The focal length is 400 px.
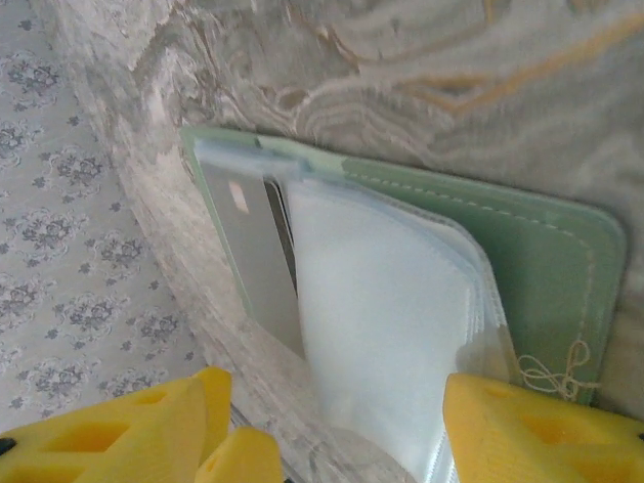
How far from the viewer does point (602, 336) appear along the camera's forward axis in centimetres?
6.7

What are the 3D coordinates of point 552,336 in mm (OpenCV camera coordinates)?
(43, 18, 74)

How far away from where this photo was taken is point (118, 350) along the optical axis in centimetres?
52.6

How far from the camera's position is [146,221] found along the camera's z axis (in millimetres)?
425

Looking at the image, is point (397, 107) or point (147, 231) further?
point (147, 231)

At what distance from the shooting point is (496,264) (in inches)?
3.03

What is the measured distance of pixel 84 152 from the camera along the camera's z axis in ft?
1.641

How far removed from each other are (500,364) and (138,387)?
56.6 cm

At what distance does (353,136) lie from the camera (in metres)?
0.097

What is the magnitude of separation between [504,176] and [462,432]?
2.11 inches

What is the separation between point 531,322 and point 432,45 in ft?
0.179

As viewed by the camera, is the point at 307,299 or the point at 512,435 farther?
the point at 307,299

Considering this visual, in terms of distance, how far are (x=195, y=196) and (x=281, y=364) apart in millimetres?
112

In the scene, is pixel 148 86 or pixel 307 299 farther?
pixel 148 86

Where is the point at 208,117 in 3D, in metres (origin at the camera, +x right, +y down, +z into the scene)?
(-0.047, -0.051, 0.164)

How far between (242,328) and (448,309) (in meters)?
0.218

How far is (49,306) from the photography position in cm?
48.4

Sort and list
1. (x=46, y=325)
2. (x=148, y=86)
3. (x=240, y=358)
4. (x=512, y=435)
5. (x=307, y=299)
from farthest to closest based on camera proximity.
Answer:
1. (x=46, y=325)
2. (x=240, y=358)
3. (x=148, y=86)
4. (x=307, y=299)
5. (x=512, y=435)

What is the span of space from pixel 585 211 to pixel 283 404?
25.9cm

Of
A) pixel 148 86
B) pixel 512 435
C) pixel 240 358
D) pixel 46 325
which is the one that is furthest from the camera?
pixel 46 325

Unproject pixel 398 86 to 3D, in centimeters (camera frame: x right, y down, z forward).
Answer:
(1.5, -3.1, 7.9)

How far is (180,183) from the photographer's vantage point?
246 millimetres

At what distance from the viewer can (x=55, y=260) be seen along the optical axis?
486 millimetres
